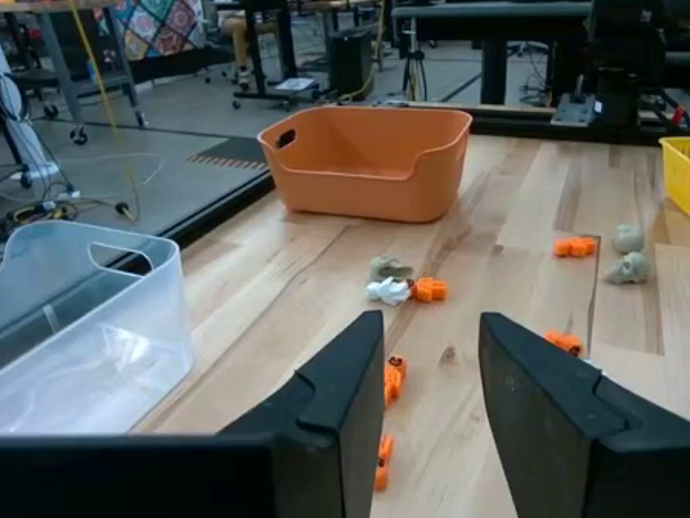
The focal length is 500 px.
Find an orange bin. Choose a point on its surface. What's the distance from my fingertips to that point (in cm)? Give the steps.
Where the fingertips would meet: pixel (433, 333), depth ≈ 11.0 cm
Orange bin: pixel (364, 160), depth ≈ 60.0 cm
Ahead = object depth − fingertip depth = 60.0 − 11.0 = 49.0 cm
Right of the fingertips ≈ -3.9 cm
Down from the fingertips ≈ -12.3 cm
Straight-line distance = √(ahead² + right² + down²) = √(49.0² + (-3.9)² + (-12.3)²) = 50.7 cm
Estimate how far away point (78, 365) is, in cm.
25.2
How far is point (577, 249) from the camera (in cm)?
41.3
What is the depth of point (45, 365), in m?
0.232
